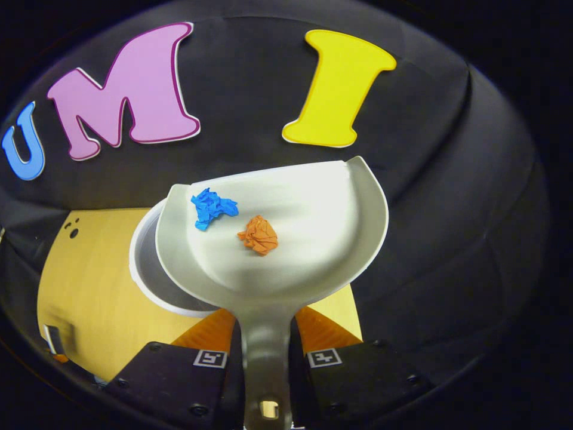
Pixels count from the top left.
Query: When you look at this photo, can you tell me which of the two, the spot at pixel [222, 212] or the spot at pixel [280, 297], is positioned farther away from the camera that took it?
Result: spot at pixel [222, 212]
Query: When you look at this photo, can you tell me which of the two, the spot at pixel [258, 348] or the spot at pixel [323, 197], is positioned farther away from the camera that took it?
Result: spot at pixel [323, 197]
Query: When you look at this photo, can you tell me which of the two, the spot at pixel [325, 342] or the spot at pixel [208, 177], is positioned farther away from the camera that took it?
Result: spot at pixel [208, 177]
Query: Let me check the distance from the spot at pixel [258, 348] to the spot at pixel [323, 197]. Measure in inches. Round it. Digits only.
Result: 6
